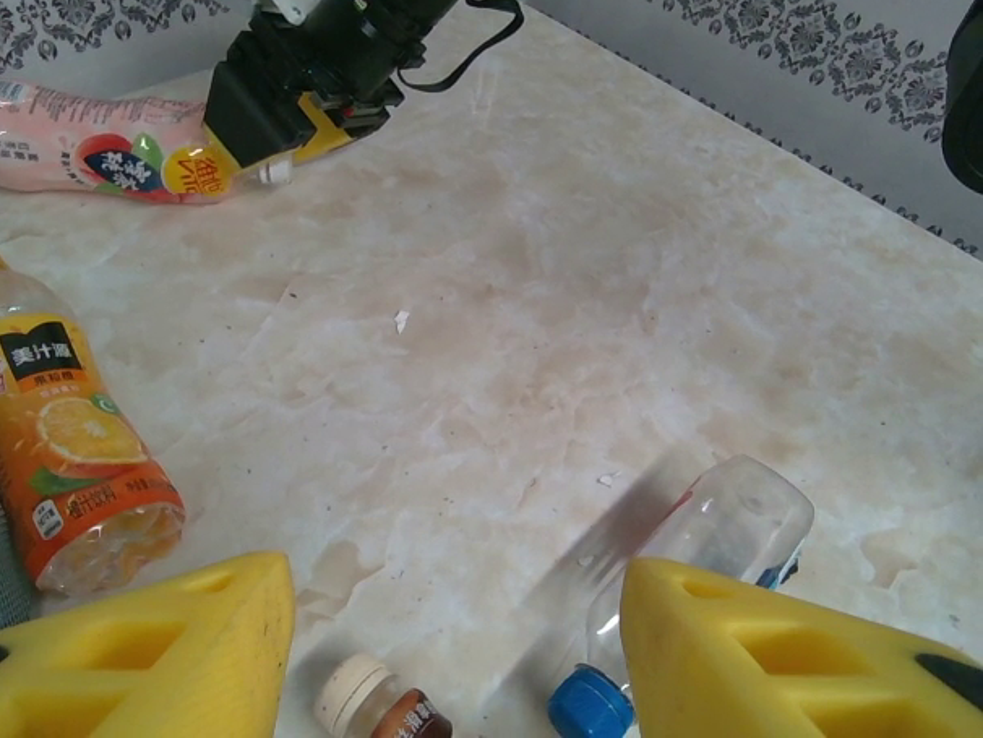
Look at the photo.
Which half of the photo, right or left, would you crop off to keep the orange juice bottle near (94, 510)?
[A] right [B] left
A
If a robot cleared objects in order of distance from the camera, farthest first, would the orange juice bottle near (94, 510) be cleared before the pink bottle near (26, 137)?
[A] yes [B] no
B
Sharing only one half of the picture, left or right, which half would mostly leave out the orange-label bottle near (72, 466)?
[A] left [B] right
B
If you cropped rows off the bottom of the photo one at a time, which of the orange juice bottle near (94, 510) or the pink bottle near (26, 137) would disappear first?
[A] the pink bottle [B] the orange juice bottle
B
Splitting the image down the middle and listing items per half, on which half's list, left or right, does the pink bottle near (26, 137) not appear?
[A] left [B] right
B
